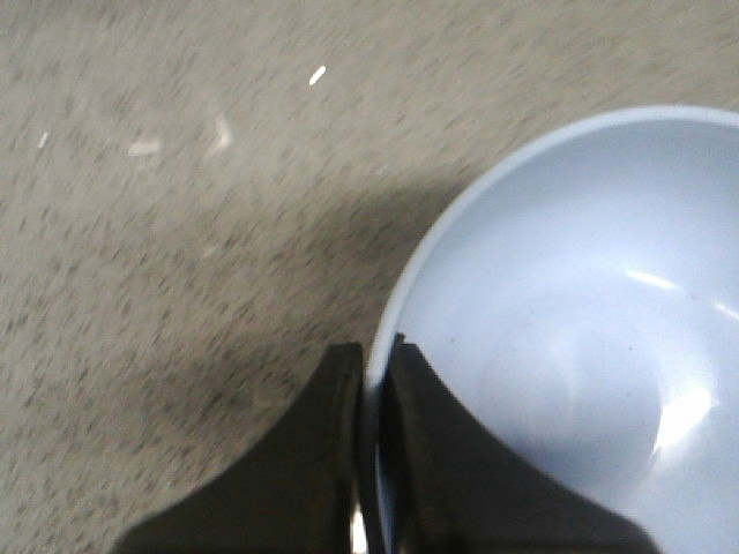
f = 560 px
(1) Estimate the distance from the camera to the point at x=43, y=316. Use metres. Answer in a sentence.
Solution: The point at x=43, y=316 sits about 0.218 metres away.
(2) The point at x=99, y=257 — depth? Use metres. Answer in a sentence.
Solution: I'd estimate 0.225 metres.
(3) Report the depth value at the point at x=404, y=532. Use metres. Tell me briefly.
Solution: About 0.079 metres from the camera.
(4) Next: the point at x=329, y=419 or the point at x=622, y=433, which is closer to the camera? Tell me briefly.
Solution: The point at x=329, y=419.
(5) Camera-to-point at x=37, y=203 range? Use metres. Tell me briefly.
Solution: 0.228 metres or so.
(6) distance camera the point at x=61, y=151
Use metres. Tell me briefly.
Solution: Estimated at 0.234 metres.
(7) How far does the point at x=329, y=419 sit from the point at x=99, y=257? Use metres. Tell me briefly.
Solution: approx 0.172 metres
